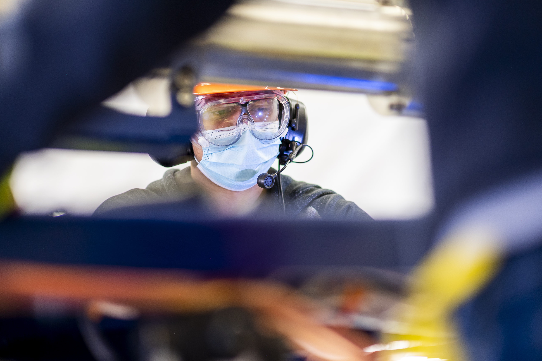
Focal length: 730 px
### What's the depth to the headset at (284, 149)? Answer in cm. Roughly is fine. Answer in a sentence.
The depth of the headset at (284, 149) is 124 cm.

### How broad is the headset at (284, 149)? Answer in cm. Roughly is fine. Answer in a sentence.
The headset at (284, 149) has a width of 20 cm.

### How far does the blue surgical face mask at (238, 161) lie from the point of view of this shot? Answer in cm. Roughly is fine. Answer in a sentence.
From the viewpoint of this photo, the blue surgical face mask at (238, 161) is 118 cm away.

